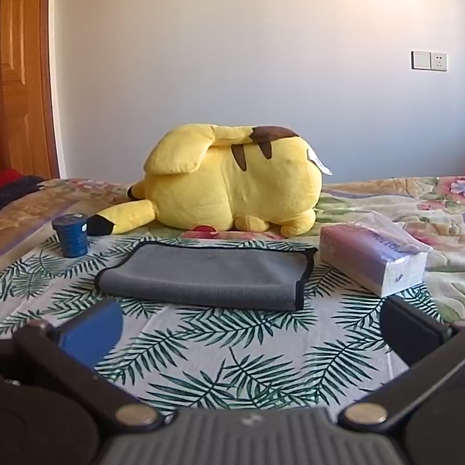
the grey towel at (182, 275) or the big yellow plush toy at (208, 175) in front: grey towel
the pink tissue pack at (372, 252) width (millimetres): 104
point-to-point distance the pink tissue pack at (372, 252)–the grey towel at (182, 275) (millimetres): 272
